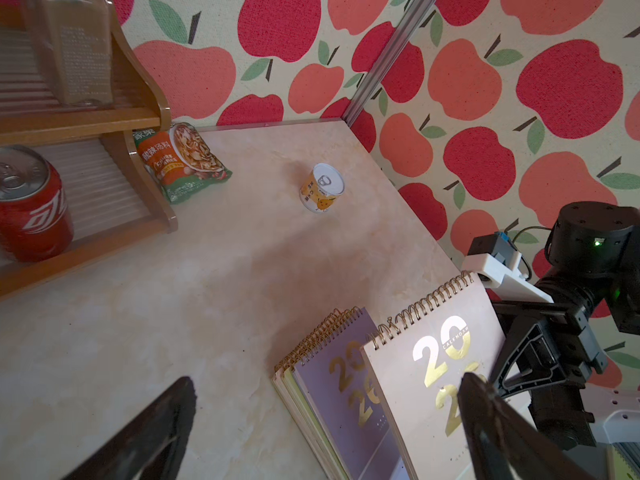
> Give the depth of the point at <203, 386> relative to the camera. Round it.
Approx. 32 cm.
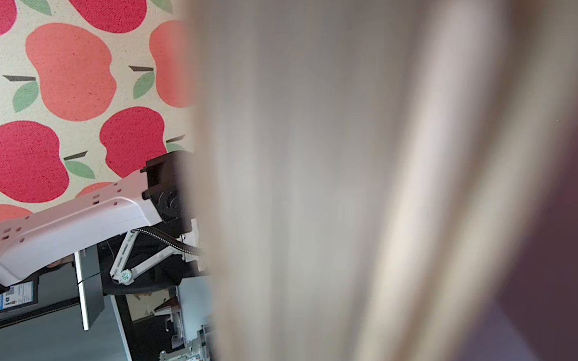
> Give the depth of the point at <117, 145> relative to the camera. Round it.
Approx. 76 cm.
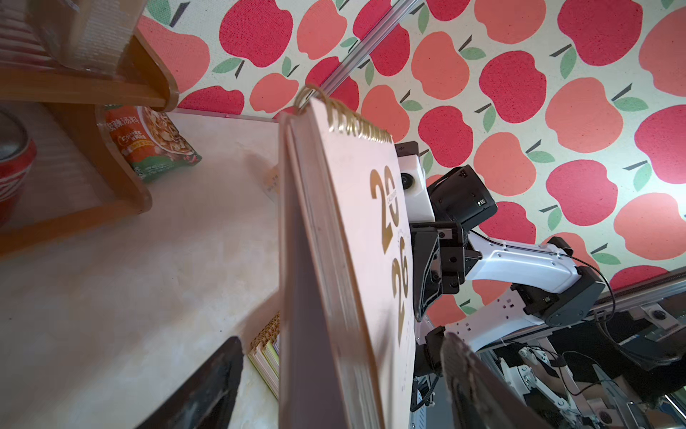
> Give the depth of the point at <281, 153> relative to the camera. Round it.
Approx. 7 cm.
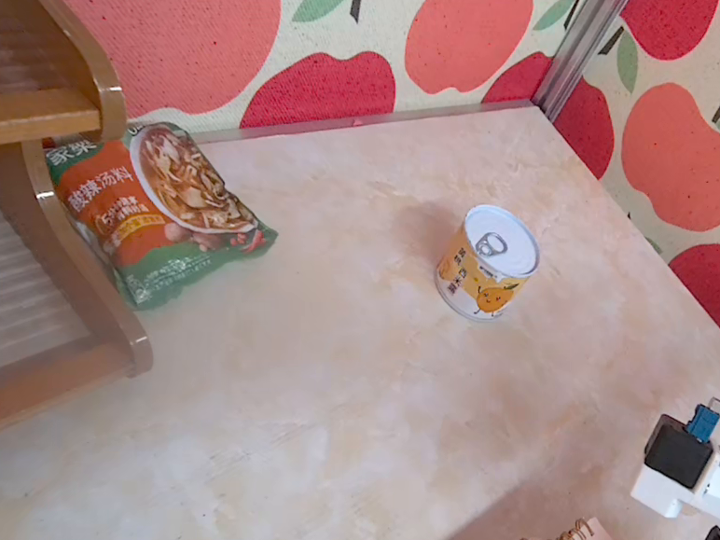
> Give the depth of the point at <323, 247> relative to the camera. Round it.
Approx. 55 cm.
